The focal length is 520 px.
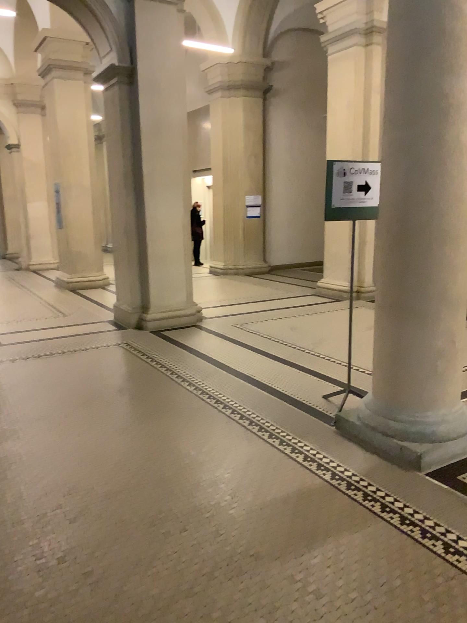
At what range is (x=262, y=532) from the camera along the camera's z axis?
2.44 m

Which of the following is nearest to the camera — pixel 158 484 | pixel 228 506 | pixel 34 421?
pixel 228 506

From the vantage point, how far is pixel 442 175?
2.84 m

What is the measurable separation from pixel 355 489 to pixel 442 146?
192 cm

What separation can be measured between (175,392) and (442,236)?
2.46 m

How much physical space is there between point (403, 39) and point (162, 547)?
9.67 feet

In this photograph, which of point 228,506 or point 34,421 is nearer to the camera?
point 228,506

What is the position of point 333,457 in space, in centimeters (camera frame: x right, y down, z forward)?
(61, 93, 315)

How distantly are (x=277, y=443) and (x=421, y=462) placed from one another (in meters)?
0.88

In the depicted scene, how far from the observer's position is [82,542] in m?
2.38

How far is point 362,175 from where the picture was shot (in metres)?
3.56

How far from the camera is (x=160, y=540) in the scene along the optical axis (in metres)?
2.39

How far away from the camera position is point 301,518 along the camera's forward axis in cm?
255

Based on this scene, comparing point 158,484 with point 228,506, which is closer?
point 228,506

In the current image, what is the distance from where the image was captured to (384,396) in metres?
3.30

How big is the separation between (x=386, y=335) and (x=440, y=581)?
1.47m

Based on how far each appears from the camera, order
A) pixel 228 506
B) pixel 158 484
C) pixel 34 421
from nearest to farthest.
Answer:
pixel 228 506, pixel 158 484, pixel 34 421

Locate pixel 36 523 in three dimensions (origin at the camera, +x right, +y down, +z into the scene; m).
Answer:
(-0.96, 1.07, 2.54)

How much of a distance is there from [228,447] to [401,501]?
1.11m

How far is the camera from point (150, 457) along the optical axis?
319 centimetres

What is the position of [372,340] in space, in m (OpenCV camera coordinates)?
(0.90, 0.23, 3.32)

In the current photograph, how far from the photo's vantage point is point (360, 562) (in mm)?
2225
